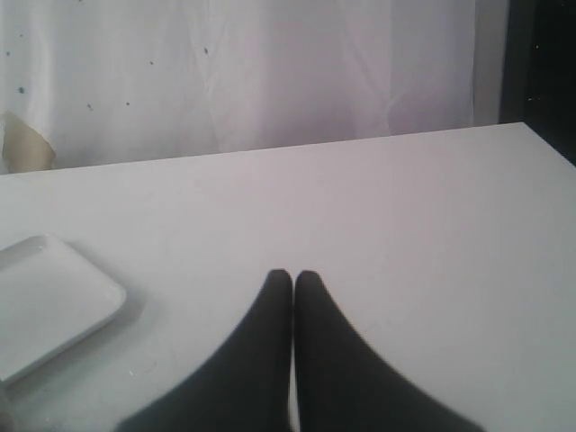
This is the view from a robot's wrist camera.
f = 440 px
| fingertip distance (the white tray at 57,299) | 16in |
